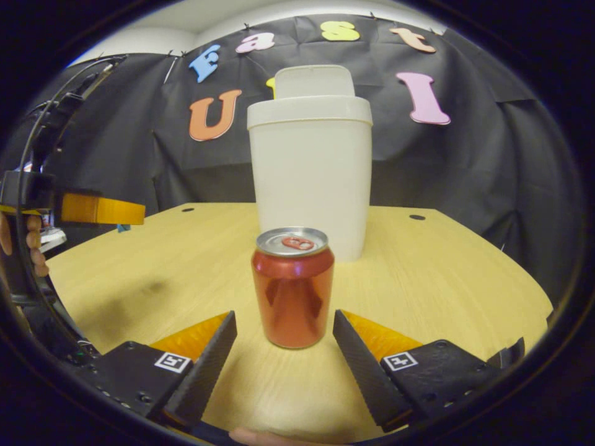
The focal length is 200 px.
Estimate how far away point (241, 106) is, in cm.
70.5
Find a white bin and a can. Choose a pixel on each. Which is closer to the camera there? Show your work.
White bin: pixel (310, 126), depth ≈ 24.0 cm
Can: pixel (293, 256), depth ≈ 13.0 cm
Depths: 13.0 < 24.0
Closer to the camera: can
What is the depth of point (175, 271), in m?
0.30
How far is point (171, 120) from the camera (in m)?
0.79
